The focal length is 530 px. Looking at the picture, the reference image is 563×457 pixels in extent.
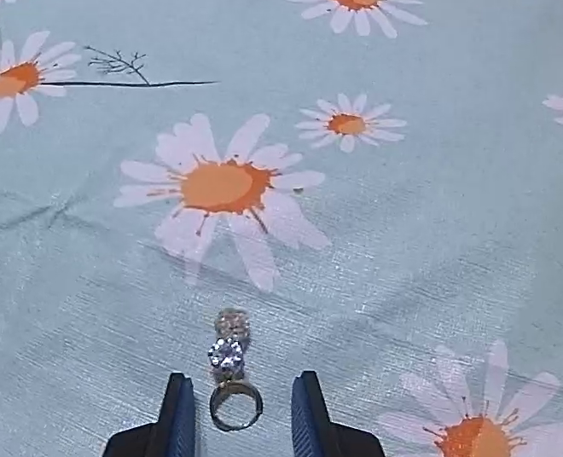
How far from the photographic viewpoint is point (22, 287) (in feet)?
0.43

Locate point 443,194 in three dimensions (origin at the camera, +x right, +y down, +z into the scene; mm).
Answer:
(49, -11, 155)

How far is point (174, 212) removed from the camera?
0.478 feet

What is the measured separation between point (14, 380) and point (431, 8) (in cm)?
22.7

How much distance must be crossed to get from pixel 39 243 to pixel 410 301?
4.07 inches

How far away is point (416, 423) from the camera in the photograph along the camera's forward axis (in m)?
0.12

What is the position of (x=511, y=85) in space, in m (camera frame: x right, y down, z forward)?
(0.093, -0.058, 0.192)

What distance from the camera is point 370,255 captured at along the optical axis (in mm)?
141

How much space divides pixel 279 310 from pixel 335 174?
0.05 m

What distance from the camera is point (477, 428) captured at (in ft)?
0.37

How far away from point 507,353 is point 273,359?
6.1 cm

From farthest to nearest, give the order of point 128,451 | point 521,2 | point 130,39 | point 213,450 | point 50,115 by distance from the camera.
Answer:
point 521,2 → point 130,39 → point 50,115 → point 213,450 → point 128,451

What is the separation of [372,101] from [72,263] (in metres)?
0.11

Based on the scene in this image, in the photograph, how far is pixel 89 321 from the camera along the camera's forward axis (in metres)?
0.12

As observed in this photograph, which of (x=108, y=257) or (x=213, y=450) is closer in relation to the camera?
(x=213, y=450)

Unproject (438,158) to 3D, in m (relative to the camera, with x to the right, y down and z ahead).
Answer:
(0.051, -0.023, 0.165)

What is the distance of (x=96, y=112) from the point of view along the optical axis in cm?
17.1

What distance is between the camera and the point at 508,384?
120 mm

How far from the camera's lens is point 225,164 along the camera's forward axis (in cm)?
15.9

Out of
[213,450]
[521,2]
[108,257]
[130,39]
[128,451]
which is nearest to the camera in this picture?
[128,451]

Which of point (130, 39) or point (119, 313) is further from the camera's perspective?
point (130, 39)

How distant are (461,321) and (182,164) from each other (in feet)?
0.30

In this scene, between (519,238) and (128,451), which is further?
(519,238)
